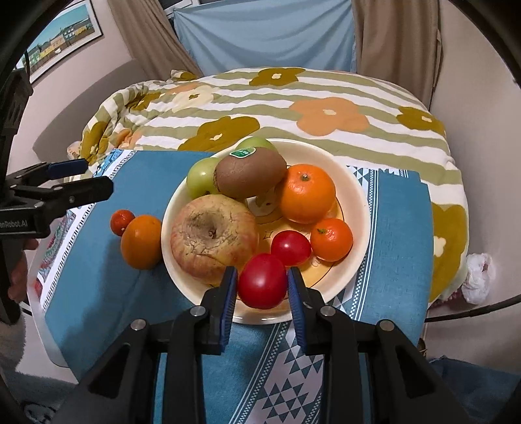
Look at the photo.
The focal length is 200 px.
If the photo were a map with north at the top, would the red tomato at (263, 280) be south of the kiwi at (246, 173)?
yes
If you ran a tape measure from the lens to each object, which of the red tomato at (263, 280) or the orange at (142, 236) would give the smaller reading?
the red tomato
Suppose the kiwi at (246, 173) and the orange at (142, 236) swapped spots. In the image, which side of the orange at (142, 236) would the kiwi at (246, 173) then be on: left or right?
left
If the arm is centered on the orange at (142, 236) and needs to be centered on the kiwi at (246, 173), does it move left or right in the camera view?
right
